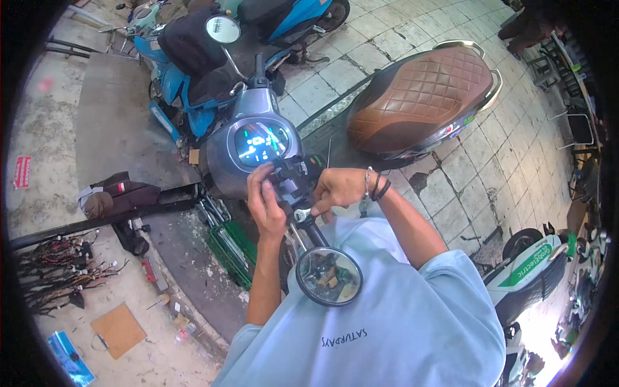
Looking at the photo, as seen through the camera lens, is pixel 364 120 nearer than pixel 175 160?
Yes

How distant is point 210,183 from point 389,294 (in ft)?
6.073

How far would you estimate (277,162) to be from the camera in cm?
36.4

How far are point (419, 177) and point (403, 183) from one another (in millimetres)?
153

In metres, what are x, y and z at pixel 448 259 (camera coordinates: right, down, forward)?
(0.273, 0.133, 0.306)

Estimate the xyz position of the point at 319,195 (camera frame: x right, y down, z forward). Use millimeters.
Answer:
(19, 7, 424)

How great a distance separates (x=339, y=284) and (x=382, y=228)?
0.337 meters

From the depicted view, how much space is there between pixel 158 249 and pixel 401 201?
4.793ft

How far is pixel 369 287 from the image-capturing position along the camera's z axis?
0.962 feet

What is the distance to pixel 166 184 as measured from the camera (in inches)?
55.23

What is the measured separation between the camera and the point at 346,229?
21.63 inches

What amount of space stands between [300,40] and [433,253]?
155.9 centimetres

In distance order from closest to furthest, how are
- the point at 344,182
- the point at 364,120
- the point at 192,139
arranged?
the point at 344,182 → the point at 364,120 → the point at 192,139

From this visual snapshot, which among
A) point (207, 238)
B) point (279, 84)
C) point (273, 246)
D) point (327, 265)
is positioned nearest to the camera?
point (327, 265)

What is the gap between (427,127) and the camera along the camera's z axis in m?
0.896

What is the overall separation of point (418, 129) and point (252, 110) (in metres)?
0.840

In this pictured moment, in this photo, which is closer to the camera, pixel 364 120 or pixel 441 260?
pixel 441 260

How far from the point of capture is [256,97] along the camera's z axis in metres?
0.564

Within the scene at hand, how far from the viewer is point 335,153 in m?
1.173

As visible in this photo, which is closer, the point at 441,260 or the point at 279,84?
the point at 441,260

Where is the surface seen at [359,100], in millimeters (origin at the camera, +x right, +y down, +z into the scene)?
(203, -379, 749)

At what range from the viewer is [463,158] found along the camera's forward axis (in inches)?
49.25

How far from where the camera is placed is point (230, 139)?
0.423 m
